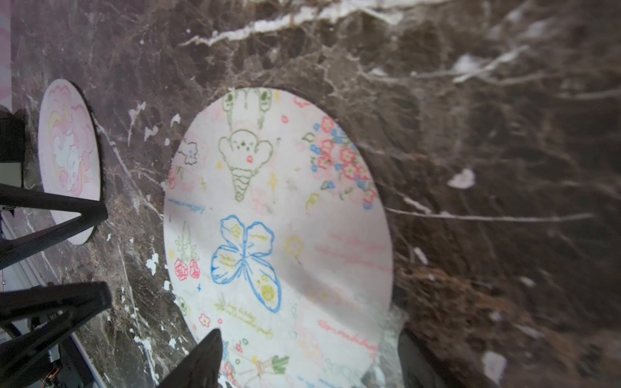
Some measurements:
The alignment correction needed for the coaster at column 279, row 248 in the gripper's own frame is twenty-two millimetres left and five millimetres up.
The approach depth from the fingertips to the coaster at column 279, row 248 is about thirty-eight millimetres.
